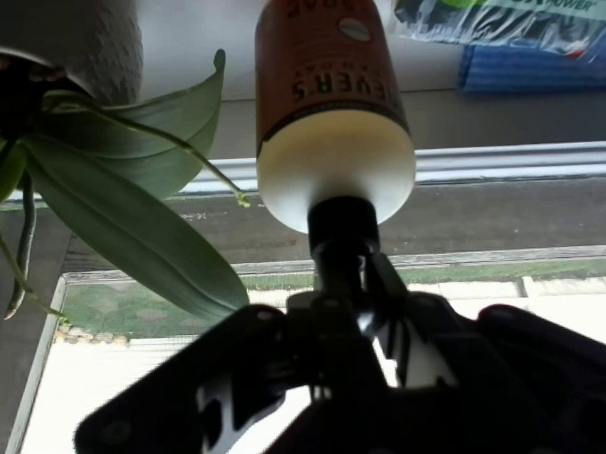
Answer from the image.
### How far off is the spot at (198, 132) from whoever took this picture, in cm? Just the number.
22.2

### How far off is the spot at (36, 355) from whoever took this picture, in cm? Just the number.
31.7

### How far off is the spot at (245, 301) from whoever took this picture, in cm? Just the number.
17.2

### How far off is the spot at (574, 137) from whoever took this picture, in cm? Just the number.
29.7

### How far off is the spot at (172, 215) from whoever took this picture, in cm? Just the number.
16.0

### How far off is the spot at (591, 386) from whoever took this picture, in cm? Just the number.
10.4

